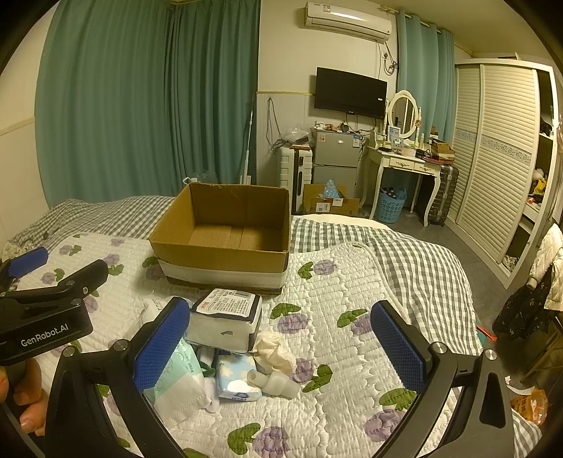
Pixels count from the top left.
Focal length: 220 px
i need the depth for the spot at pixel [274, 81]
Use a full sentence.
The spot at pixel [274, 81] lies at roughly 5.5 ft from the camera.
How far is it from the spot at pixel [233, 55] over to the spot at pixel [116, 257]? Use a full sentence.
The actual distance between the spot at pixel [233, 55] and the spot at pixel [116, 257] is close to 7.1 ft.
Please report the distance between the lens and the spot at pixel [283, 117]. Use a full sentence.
As far as I can tell, the spot at pixel [283, 117] is 6.1 ft from the camera.
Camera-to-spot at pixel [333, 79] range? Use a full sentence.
The image puts the spot at pixel [333, 79] at a depth of 5.2 ft.
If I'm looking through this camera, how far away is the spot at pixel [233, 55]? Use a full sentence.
From where the picture was taken, the spot at pixel [233, 55] is about 5.1 ft away.
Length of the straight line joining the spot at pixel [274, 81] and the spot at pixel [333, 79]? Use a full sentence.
The straight-line distance between the spot at pixel [274, 81] and the spot at pixel [333, 79] is 1.8 ft.
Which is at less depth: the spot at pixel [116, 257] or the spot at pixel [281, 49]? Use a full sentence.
Looking at the spot at pixel [116, 257] and the spot at pixel [281, 49], the camera sits closer to the spot at pixel [116, 257].
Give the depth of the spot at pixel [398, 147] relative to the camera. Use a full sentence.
The camera is separated from the spot at pixel [398, 147] by 5.6 ft.
